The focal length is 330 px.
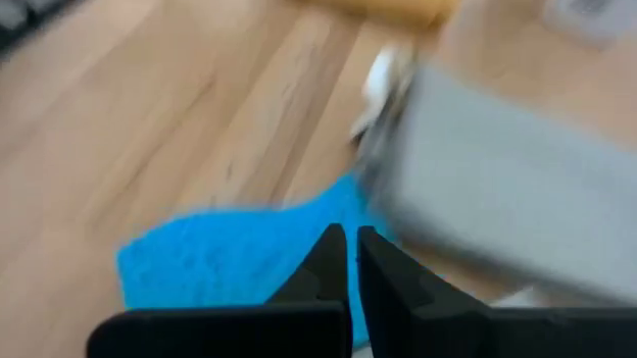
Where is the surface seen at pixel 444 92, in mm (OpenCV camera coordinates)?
(69, -47, 179)

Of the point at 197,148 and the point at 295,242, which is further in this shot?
the point at 197,148

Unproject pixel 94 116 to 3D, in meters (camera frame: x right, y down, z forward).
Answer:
(-0.116, -0.032, 0.171)

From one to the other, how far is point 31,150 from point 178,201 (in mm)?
75

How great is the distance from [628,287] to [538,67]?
0.180 m

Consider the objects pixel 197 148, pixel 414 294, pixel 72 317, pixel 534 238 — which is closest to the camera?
pixel 414 294

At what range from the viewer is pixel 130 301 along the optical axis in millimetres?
127

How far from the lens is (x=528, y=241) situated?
0.141 metres

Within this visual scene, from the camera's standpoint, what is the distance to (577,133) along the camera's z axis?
18.5cm

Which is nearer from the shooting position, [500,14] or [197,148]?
[197,148]

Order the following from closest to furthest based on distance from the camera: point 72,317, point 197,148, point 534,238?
point 72,317, point 534,238, point 197,148

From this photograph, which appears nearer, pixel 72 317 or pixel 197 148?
pixel 72 317

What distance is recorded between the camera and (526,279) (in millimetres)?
143

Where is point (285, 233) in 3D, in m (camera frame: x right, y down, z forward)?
(-0.015, 0.024, 0.148)

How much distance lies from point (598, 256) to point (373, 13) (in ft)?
0.700

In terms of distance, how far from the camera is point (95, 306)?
0.411 ft

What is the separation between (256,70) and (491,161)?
0.478ft

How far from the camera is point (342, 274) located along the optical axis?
70 mm

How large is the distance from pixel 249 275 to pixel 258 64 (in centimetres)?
13.6

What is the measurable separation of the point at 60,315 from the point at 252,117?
12.3 cm

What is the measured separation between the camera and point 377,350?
3.08 inches

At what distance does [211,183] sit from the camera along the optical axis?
0.525 feet

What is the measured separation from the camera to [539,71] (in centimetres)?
24.8
